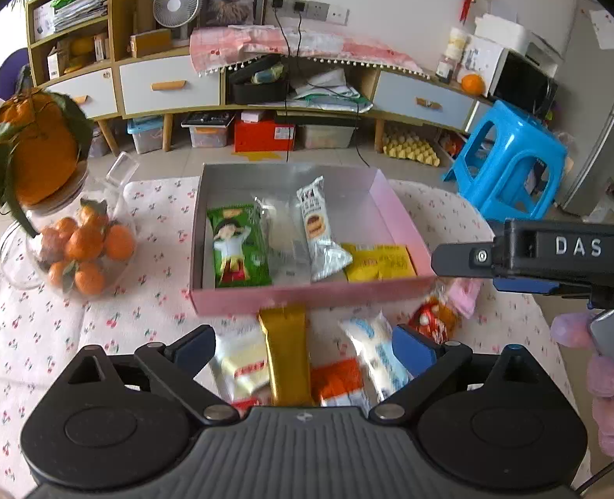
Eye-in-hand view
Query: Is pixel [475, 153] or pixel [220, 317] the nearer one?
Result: pixel [220, 317]
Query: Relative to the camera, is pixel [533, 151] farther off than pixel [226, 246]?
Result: yes
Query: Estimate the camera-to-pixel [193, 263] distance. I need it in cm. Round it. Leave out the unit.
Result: 25
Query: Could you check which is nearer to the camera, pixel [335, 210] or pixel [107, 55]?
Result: pixel [335, 210]
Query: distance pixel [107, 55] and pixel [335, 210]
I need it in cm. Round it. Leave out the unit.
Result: 107
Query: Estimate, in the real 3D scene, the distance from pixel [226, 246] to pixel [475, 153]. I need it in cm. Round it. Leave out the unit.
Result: 119
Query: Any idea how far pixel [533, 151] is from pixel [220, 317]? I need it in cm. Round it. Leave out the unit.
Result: 100
